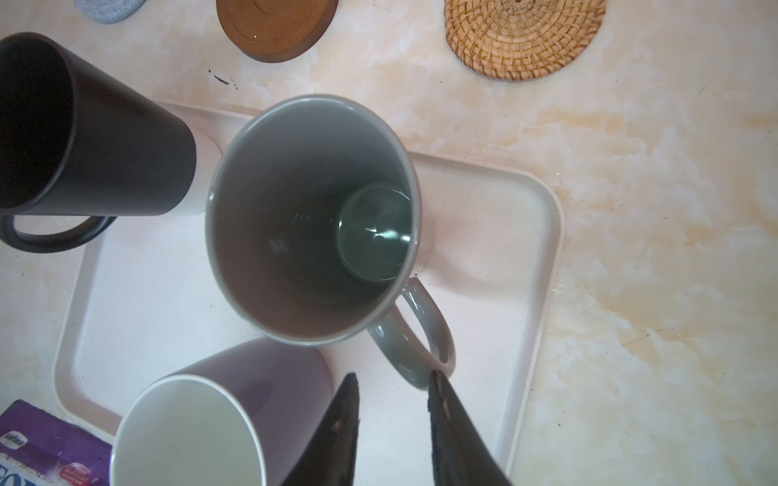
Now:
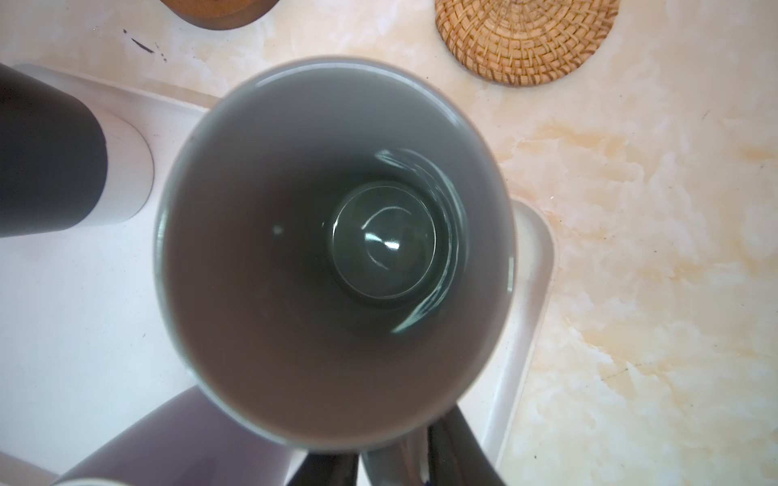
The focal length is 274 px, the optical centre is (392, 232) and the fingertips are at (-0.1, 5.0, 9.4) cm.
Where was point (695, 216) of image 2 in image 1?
[703, 182]
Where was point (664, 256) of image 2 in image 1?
[676, 222]
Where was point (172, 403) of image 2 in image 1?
[239, 345]
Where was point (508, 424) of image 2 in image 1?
[527, 386]
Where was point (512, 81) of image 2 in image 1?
[514, 77]
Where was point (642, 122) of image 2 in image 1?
[640, 101]
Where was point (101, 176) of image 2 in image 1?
[190, 175]
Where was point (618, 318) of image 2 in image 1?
[633, 283]
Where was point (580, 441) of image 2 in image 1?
[605, 409]
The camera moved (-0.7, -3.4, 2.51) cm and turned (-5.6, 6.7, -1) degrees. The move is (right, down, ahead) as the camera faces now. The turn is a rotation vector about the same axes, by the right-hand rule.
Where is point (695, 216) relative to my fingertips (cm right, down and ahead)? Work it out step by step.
Same point in image 1: (703, 182)
Lens distortion: small
Without the rotation = (703, 182) rotated by (5.6, -6.7, 1) degrees = (644, 166)
Disparity in x = 644 − 695 = -51 px
Pixels from centre = 644 − 392 = 252 px
Depth = (focal length × move right − pixels from centre × move ahead) ÷ disparity = (274 × (-0.7) − 252 × 2.51) ÷ (-51) = (-191.8 − 632.52) ÷ (-51) = -824.32 ÷ (-51) = 16.2 cm
Right of the camera = (x − centre x) × depth ÷ focal length = (695 − 392) × 16.2 ÷ 274 = 17.9 cm
Down from the camera = (y − centre y) × depth ÷ focal length = (216 − 232) × 16.2 ÷ 274 = -0.9 cm
From the fingertips = (right, down, depth) − fingertips = (17.9, -0.9, 16.2) − (-0.1, 5.0, 9.4) = (18.0, -5.9, 6.8) cm
If I closed now, would that point be between the fingertips? no
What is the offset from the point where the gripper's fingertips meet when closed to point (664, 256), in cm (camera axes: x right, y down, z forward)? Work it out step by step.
Same point in image 1: (676, 222)
Lens distortion: small
Without the rotation = (676, 222) rotated by (5.6, -6.7, 1) degrees = (618, 202)
Disparity in y = 202 − 256 = -54 px
Pixels from centre = 202 − 232 = -30 px
Depth = (focal length × move down − pixels from centre × move ahead) ÷ disparity = (274 × (-3.4) − (-30) × 2.51) ÷ (-54) = (-931.6 − (-75.3)) ÷ (-54) = -856.3 ÷ (-54) = 15.9 cm
Right of the camera = (x − centre x) × depth ÷ focal length = (664 − 392) × 15.9 ÷ 274 = 15.8 cm
Down from the camera = (y − centre y) × depth ÷ focal length = (256 − 232) × 15.9 ÷ 274 = 1.4 cm
From the fingertips = (right, down, depth) − fingertips = (15.8, 1.4, 15.9) − (-0.1, 5.0, 9.4) = (15.9, -3.6, 6.5) cm
If I closed now, would that point be between the fingertips? no
